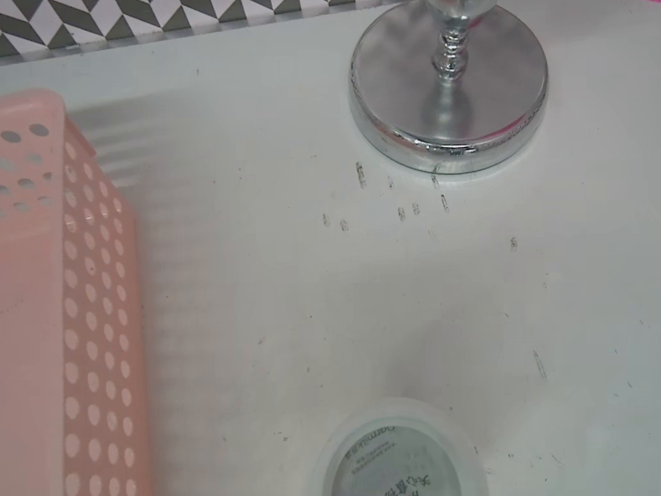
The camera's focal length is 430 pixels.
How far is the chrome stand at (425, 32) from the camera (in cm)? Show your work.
True span ≈ 13.0 cm
Endpoints: (364, 32), (531, 32)
Span in the image = 531 − 364 = 167 px
Depth = focal length × true span / span in the image = 430 × 13.0 / 167 = 33.5 cm
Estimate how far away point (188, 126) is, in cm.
33.1
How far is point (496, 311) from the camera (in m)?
0.271
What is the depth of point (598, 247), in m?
0.288
